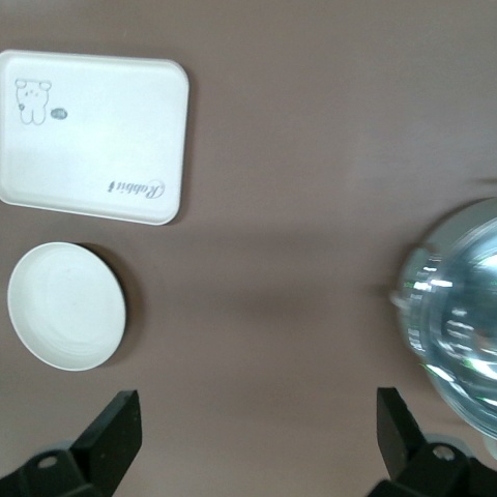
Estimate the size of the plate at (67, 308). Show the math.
Real size ≈ 19.9 cm
Opposite edges: (66, 243), (66, 370)
Size in the image = 370 - 243 = 127 px
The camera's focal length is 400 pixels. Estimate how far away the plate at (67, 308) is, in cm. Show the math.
Depth = focal length · real size / size in the image = 400 · 19.9 / 127 = 62.7 cm
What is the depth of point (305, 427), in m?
0.57
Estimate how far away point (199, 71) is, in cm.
53.3
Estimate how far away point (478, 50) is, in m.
0.47
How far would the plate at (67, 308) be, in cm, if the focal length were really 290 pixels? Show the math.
Depth = focal length · real size / size in the image = 290 · 19.9 / 127 = 45.4 cm
